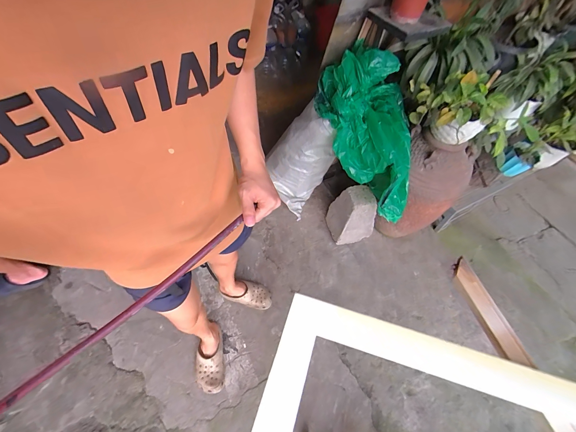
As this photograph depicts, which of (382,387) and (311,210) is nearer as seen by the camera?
(382,387)

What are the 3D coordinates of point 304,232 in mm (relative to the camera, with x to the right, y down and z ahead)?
(92, 90, 1508)

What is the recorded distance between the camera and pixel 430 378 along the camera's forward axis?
1171 mm

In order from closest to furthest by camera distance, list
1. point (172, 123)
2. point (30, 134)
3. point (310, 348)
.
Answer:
1. point (30, 134)
2. point (172, 123)
3. point (310, 348)

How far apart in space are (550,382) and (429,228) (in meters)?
1.350

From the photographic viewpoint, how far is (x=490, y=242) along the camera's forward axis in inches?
61.90

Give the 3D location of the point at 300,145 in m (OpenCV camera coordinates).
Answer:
(0.057, -0.328, 1.258)

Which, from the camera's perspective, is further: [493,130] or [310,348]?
[493,130]

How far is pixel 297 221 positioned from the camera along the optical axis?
1.527 m

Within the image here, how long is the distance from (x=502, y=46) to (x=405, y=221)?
0.977m

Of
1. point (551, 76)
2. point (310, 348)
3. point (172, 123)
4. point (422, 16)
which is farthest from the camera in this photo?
point (551, 76)

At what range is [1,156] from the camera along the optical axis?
0.196 metres

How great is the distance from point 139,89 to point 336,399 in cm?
124.0

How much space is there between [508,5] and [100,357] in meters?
2.134

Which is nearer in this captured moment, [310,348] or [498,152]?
[310,348]

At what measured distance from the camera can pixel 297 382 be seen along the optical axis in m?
0.294

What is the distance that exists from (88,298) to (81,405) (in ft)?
1.454

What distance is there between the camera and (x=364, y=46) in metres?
1.137

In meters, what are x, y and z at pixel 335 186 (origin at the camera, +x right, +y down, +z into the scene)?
(0.301, -0.187, 1.696)

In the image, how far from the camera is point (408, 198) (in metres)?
1.176

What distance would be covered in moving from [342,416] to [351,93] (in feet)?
4.067

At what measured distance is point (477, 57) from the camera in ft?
3.365

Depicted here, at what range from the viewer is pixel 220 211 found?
517 mm
